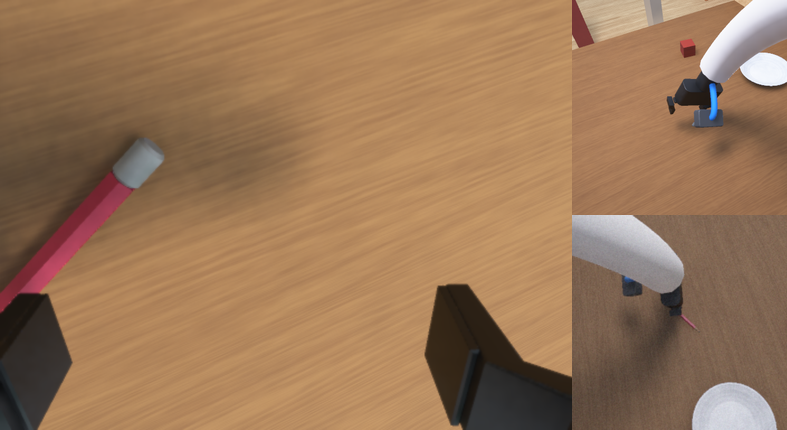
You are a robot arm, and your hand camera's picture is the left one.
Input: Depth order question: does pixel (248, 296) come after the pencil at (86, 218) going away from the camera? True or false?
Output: True
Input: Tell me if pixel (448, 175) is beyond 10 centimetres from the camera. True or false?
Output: True
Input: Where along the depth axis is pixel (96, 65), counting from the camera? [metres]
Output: 0.106 metres
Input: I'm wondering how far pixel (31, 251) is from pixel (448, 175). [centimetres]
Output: 15.6 centimetres
